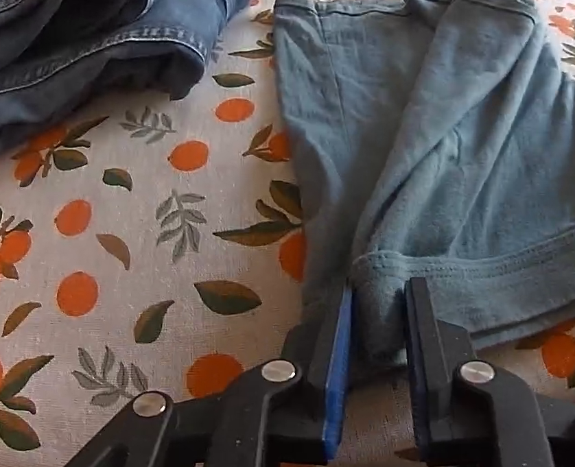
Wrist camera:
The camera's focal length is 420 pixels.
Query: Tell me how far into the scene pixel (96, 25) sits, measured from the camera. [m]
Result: 0.186 m
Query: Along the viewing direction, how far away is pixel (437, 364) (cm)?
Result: 7.9 cm
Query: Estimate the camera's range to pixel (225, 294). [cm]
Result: 15.9 cm
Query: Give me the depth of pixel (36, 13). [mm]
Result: 163 mm
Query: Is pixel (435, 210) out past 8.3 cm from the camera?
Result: yes
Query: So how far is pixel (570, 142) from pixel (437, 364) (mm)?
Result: 149 mm
